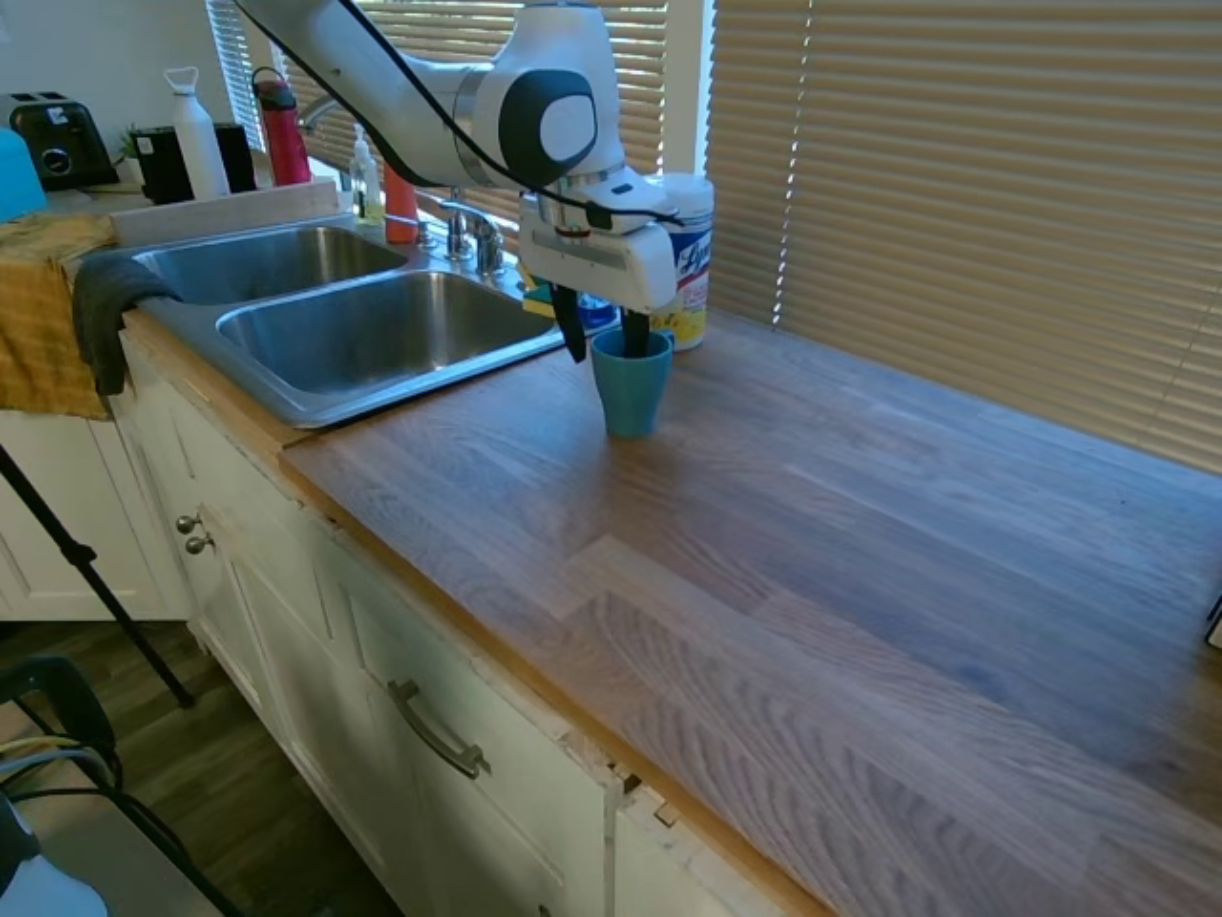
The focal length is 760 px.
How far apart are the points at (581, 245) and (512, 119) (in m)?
0.183
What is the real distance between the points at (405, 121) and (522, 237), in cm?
20.5
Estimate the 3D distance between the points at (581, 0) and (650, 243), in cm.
19.4
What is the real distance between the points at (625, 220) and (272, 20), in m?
0.292
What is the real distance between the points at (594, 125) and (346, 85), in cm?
19.0
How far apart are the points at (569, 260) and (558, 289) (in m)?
0.056
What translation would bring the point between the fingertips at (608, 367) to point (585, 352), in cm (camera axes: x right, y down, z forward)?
-2.6, -2.0, 2.4
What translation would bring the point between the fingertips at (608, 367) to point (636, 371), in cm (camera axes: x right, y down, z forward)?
3.0, 0.9, -4.1
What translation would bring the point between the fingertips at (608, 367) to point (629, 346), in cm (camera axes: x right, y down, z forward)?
2.1, -1.3, -6.5
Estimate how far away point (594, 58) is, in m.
0.614
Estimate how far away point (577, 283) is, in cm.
75.6
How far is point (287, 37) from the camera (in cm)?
49.6
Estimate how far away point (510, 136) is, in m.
0.559
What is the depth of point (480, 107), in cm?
56.1
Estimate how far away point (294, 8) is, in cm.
43.5
